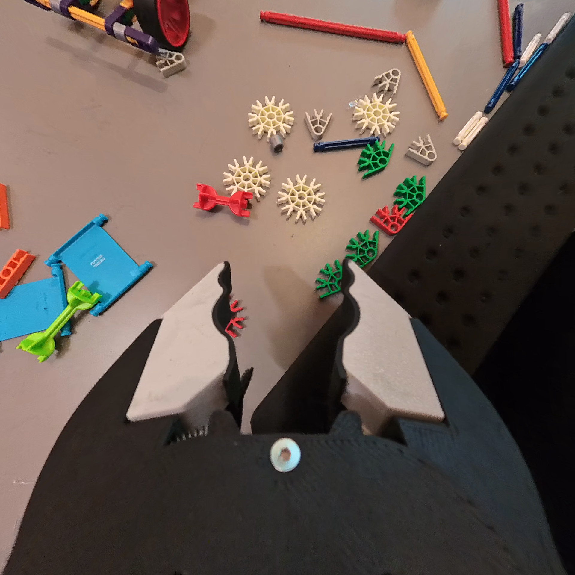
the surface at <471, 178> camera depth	18.3 cm.
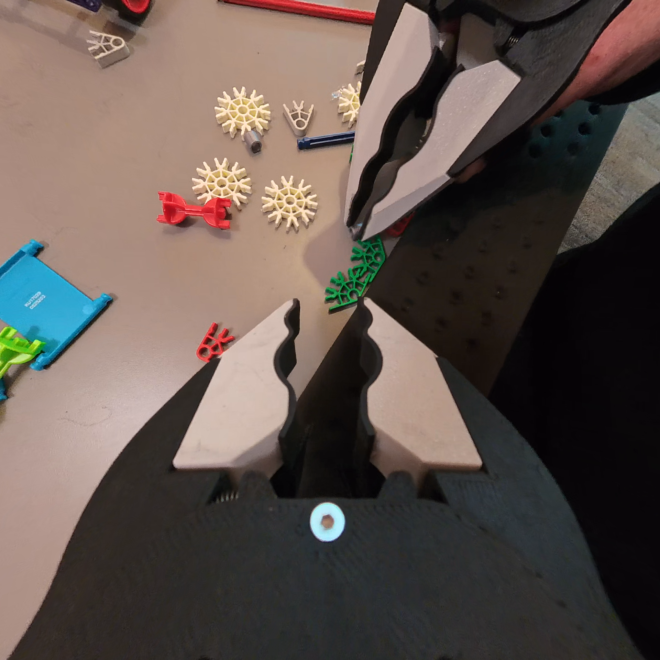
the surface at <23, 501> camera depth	15.1 cm.
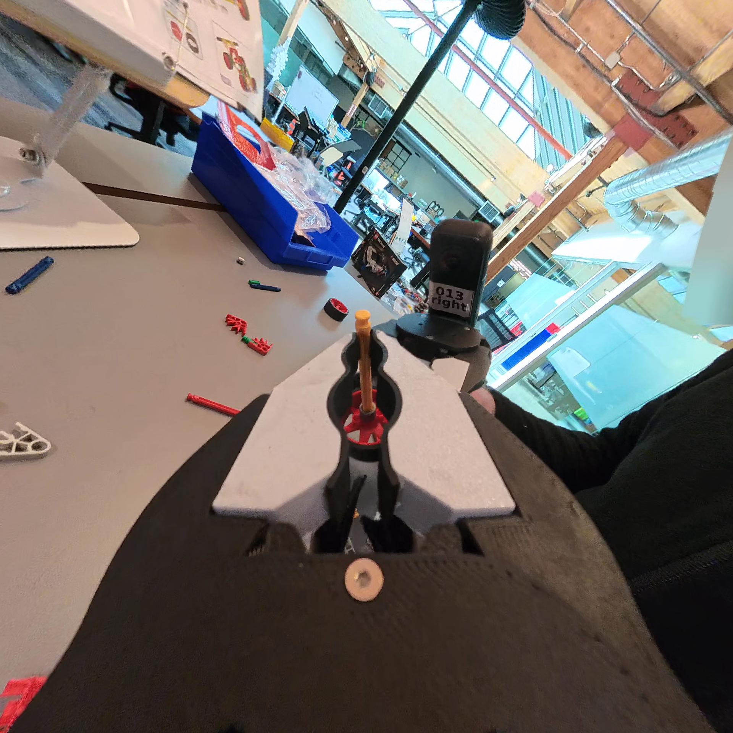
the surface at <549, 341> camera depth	405.5 cm.
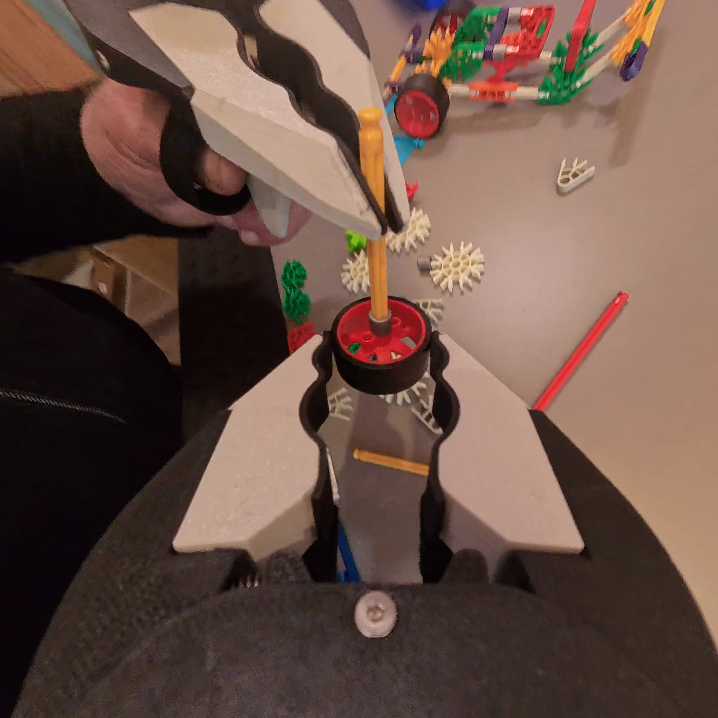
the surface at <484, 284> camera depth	24.0 cm.
